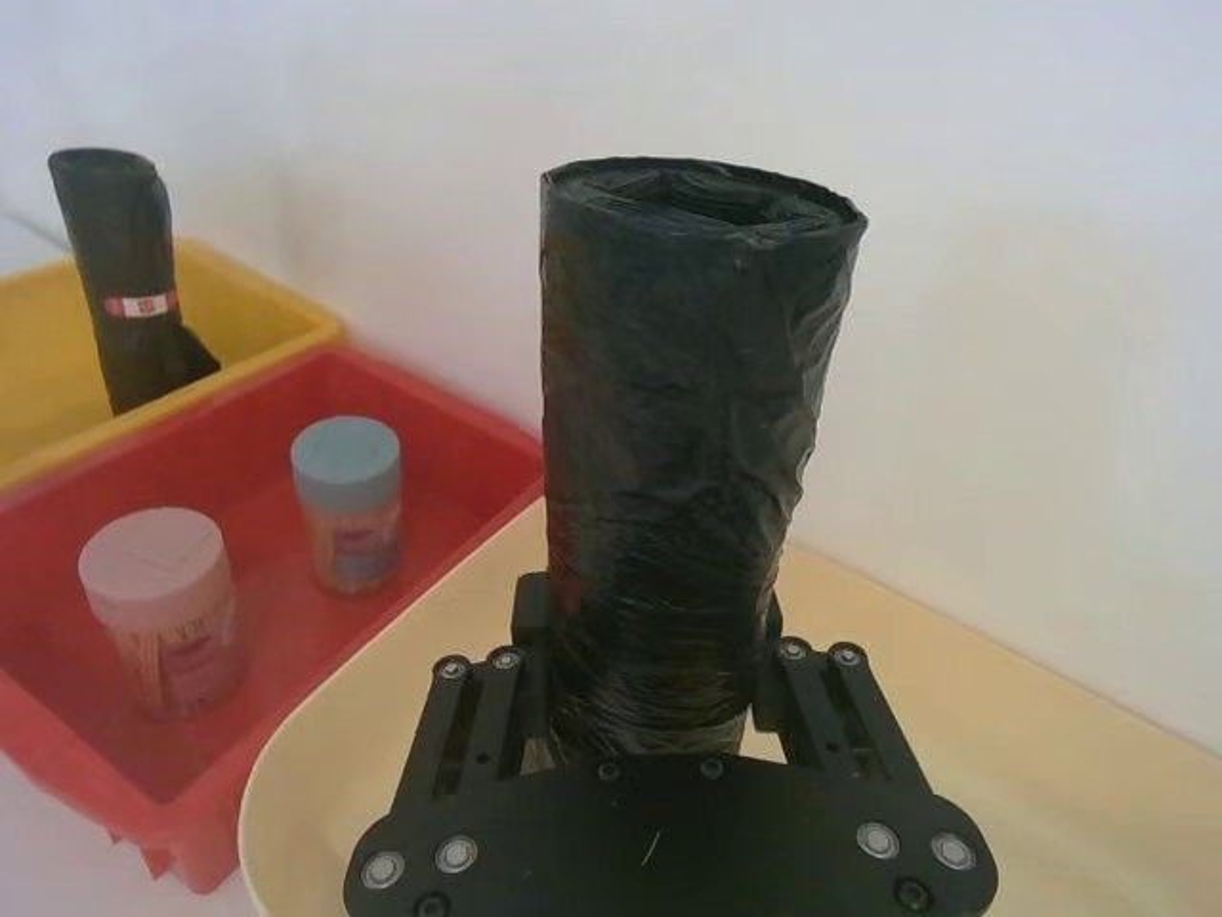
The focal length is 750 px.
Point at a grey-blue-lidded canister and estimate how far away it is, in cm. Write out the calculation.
Pixel: (346, 457)
Endpoints: (344, 415), (349, 593)
Apparent span = √((349 - 344)² + (593 - 415)²) = 178 px
Real span ≈ 9.0 cm
Depth = focal length × real span / apparent span = 750 × 9.0 / 178 = 37.9 cm
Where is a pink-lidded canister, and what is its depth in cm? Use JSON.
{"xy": [155, 568], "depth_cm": 28.1}
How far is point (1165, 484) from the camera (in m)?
0.26
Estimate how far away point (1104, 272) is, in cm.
24.0
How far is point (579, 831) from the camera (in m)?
0.10
